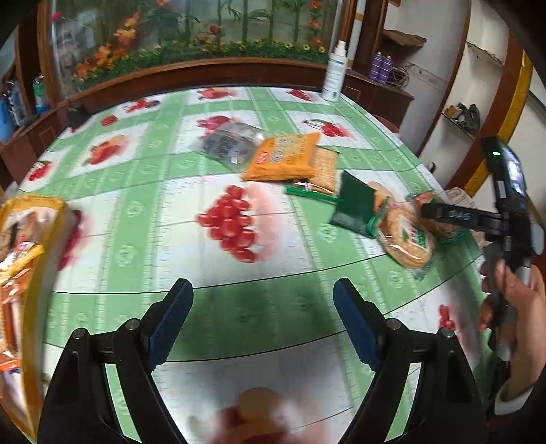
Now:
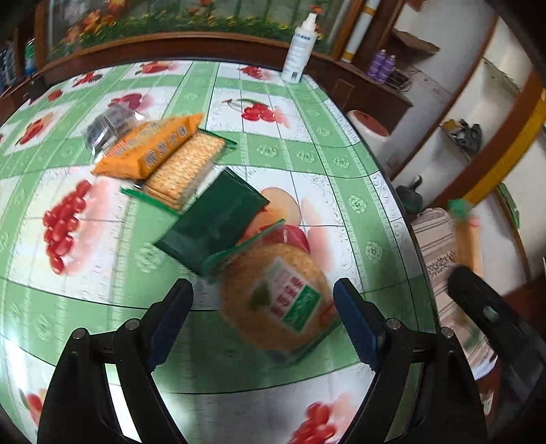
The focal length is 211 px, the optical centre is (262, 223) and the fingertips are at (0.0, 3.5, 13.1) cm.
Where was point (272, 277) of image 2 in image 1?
[404, 225]
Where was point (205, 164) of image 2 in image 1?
[335, 168]
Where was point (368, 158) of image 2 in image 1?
[412, 155]
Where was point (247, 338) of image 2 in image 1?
[407, 261]
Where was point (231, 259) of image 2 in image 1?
[379, 222]
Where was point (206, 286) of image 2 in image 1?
[369, 242]
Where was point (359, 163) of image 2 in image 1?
[407, 159]
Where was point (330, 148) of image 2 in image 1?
[386, 151]
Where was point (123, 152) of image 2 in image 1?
[280, 159]
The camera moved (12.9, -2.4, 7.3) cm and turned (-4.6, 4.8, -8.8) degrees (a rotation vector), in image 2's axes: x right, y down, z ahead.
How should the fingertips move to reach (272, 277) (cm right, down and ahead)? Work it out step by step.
Same point in image 1: (404, 225)
Lens distortion: too large to triangulate
Depth ≈ 12.9 cm
Right of the camera = (x − centre x) × depth / focal length = (272 − 262) × 12.9 / 211 = 0.6 cm
Down from the camera = (y − centre y) × depth / focal length = (277 − 223) × 12.9 / 211 = 3.3 cm
From the fingertips = (right, down, depth) − fingertips = (0.6, 3.3, 12.9) − (0.0, 3.5, 13.1) = (0.6, -0.2, -0.2) cm
Would closing now pinch that exact spot? yes
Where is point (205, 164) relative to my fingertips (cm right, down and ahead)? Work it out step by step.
Same point in image 1: (335, 168)
Lens distortion: too large to triangulate
Depth ≈ 17.1 cm
Right of the camera ≈ -4.9 cm
Down from the camera ≈ -5.1 cm
From the fingertips = (right, down, depth) − fingertips = (-4.9, -5.1, 17.1) − (0.0, 3.5, 13.1) = (-4.9, -8.6, 4.0) cm
Would closing now pinch that exact spot? no
